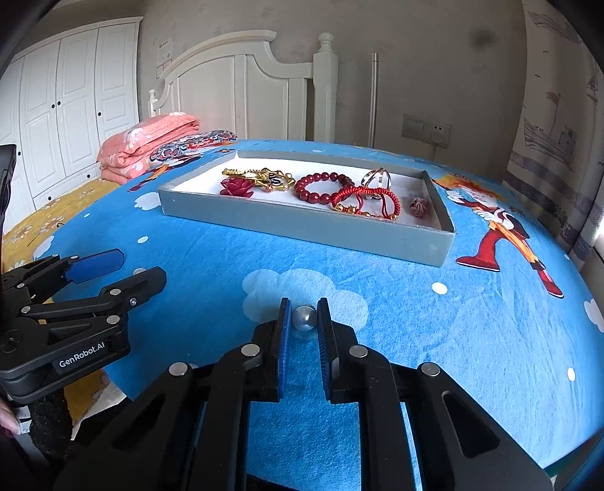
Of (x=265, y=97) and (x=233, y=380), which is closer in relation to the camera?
(x=233, y=380)

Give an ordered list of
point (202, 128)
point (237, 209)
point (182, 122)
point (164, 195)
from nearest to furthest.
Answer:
point (237, 209)
point (164, 195)
point (182, 122)
point (202, 128)

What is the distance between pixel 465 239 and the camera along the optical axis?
0.198 metres

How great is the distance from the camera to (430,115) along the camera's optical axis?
0.625 m

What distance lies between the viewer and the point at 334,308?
0.445 ft

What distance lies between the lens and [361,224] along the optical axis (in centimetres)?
16.3

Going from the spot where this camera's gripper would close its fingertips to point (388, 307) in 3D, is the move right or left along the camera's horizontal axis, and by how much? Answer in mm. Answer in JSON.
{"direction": "right", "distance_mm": 52}

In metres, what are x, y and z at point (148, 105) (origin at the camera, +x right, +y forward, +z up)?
(-1.256, 1.300, 1.163)

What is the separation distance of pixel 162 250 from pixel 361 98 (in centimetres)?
85.1

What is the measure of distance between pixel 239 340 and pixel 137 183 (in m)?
0.417

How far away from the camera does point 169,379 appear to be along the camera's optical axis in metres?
0.058

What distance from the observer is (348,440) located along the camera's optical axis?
73mm

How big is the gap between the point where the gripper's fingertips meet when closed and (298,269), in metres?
0.041

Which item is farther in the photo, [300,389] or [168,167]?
[168,167]

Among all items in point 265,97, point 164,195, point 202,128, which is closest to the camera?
point 164,195

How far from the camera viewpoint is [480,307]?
128 mm

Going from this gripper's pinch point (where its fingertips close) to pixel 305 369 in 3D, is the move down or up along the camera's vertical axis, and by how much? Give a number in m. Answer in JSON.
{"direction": "down", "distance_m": 0.022}

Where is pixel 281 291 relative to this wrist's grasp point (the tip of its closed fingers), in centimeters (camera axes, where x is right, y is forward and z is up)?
(-1.5, 1.8, 1.0)

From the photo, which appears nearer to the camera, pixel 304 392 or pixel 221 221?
pixel 304 392

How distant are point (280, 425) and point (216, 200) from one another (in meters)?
0.179

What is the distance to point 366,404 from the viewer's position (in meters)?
0.052

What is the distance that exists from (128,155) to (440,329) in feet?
4.158

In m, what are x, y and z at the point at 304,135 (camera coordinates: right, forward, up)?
(0.003, 0.874, 0.468)

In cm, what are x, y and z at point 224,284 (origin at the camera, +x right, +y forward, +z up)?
(-5.4, 15.1, -2.3)

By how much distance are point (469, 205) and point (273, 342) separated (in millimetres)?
327

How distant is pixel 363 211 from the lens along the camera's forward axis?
0.229m

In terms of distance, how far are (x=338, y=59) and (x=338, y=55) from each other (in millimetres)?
22
